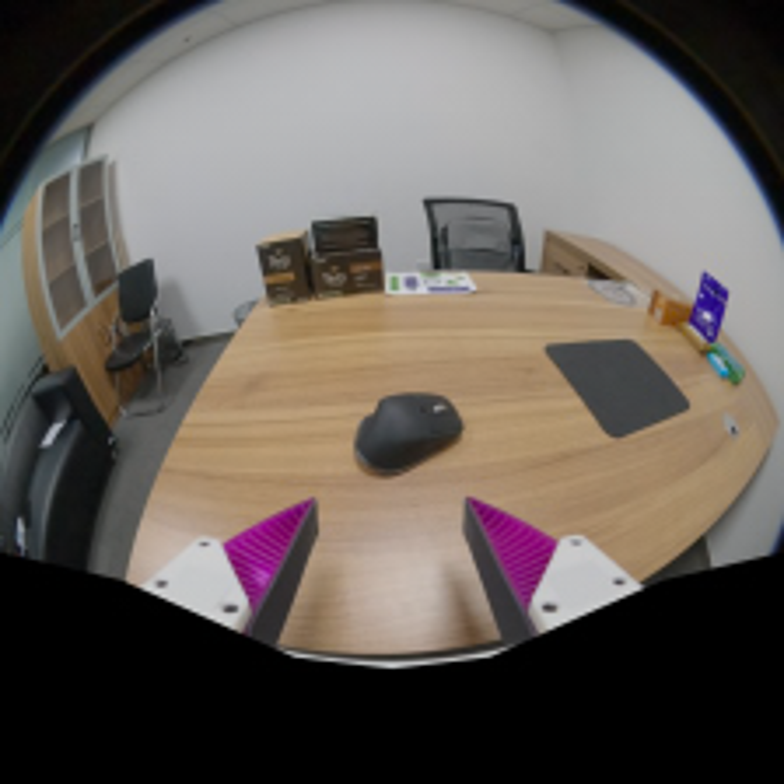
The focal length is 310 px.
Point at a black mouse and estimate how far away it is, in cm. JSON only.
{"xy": [404, 432], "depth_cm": 29.2}
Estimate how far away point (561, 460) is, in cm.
29.5
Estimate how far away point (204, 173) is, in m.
1.231
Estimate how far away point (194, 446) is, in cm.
33.0
